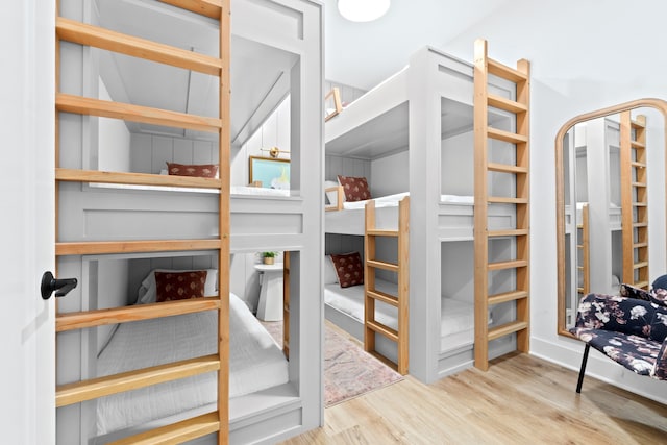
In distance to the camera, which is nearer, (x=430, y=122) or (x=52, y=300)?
(x=52, y=300)

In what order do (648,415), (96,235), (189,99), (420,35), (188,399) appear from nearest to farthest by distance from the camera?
(96,235) < (188,399) < (648,415) < (189,99) < (420,35)

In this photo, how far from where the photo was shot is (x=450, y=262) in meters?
3.14

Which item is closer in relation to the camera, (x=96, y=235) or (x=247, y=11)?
(x=96, y=235)

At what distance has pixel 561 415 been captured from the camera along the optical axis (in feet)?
5.53

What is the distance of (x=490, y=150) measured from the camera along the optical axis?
2859 mm

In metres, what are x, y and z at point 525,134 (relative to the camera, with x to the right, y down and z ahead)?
(1.54, -0.70, 2.44)

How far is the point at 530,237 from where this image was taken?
2518 mm

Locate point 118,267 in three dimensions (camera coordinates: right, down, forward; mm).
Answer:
(-1784, 371, 2531)

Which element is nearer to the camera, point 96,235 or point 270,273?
point 96,235

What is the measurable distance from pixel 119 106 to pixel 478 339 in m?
2.49

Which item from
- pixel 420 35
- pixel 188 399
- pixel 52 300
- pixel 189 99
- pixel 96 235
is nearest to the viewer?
pixel 52 300

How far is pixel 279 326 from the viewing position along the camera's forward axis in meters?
3.16

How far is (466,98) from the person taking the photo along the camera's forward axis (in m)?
2.26

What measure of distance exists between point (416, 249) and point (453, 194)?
139 centimetres

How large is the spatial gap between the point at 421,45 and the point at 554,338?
3.16m

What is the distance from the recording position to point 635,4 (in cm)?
189

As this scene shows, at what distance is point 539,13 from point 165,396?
11.7 ft

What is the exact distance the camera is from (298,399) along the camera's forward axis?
1538 mm

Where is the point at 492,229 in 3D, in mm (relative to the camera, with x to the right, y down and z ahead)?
(1227, 56, 2357)

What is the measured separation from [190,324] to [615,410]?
272 centimetres

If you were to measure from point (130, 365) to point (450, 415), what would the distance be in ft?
5.82

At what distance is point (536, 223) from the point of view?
248 cm
